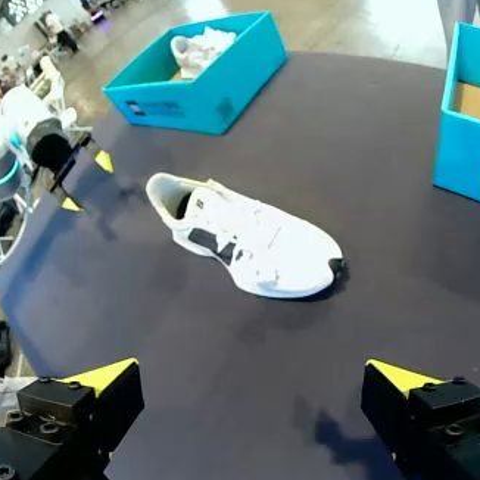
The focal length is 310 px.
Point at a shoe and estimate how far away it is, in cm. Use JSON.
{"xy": [273, 252], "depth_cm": 37.1}
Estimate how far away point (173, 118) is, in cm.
62.9
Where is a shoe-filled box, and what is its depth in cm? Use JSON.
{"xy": [149, 96], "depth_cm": 58.8}
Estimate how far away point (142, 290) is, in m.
0.498
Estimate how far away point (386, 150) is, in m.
0.449
